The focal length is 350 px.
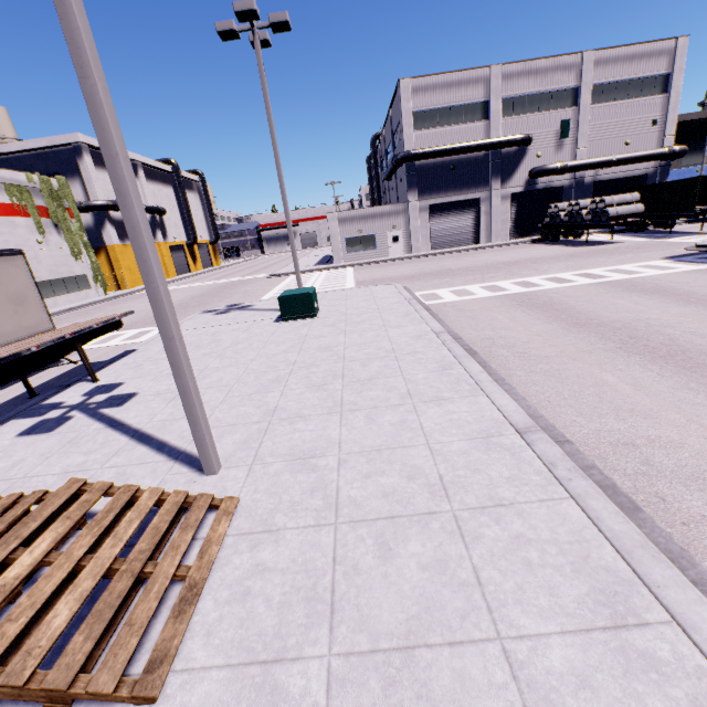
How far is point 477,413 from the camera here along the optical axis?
551cm

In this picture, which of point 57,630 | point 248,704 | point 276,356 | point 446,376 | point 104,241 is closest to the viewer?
point 248,704

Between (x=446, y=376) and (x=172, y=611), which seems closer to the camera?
(x=172, y=611)

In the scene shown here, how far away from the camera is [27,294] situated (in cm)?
1159

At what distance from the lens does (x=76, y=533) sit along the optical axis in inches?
165

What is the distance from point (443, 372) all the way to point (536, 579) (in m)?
4.47

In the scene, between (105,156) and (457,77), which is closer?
(105,156)

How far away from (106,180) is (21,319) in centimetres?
3826

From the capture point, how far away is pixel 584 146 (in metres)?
32.9

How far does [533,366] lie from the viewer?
7516 mm

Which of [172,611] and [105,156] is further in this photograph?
[105,156]

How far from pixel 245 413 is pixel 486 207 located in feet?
117

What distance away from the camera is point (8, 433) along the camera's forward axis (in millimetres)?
7156

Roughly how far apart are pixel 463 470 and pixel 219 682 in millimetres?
3070

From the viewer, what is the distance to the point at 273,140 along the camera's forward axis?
42.4 feet

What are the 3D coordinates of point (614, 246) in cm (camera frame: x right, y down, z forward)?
(1717, -701, 2323)

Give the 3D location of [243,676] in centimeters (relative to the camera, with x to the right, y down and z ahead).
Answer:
(-79, 234, 256)

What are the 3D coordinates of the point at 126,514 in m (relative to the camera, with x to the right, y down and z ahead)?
(-2.57, 1.82, 4.00)

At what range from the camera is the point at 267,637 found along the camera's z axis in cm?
279

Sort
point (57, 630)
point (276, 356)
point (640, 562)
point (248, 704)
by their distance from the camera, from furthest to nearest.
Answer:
point (276, 356) → point (640, 562) → point (57, 630) → point (248, 704)

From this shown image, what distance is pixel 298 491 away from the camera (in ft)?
14.3

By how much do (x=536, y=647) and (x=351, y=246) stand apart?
35.9 metres

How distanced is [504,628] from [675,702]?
963 mm
